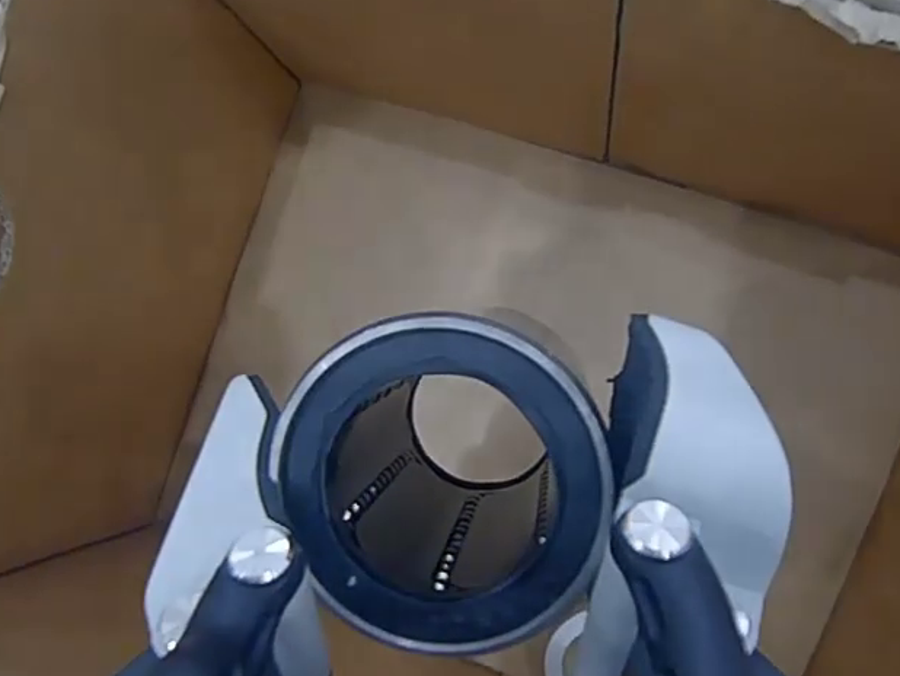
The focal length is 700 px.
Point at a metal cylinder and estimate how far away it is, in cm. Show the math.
Pixel: (450, 611)
Endpoints: (354, 334), (538, 633)
Span in the image = sqrt((538 - 354)**2 + (633 - 334)**2) = 351 px
Actual span ~ 4.9 cm
Distance = focal length * actual span / span in the image = 700 * 4.9 / 351 = 9.8 cm
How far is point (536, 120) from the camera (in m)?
0.255
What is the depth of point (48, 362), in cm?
21.8
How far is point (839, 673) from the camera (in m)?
0.239
